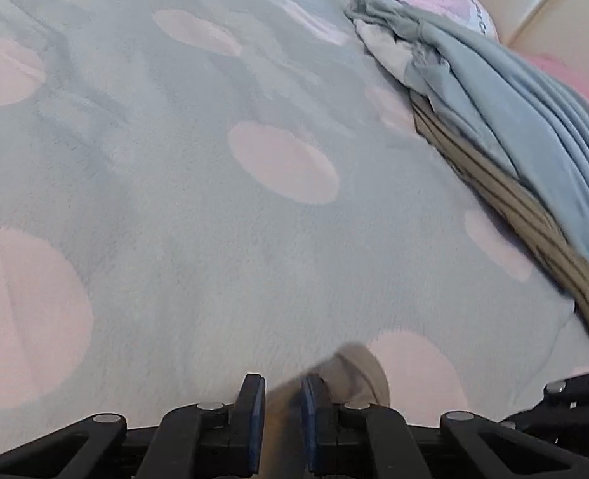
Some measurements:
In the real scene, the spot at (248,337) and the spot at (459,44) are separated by 39.1 cm, point to point.
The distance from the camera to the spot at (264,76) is 33.3 cm.
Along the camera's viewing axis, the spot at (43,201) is 17.6 cm out.
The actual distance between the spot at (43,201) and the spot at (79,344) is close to 6.7 cm.
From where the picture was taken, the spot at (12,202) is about 16.7 cm away.
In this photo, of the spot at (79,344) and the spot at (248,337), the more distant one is the spot at (248,337).
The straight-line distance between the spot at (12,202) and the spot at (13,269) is 3.3 cm.
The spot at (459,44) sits 43.2 cm from the camera.
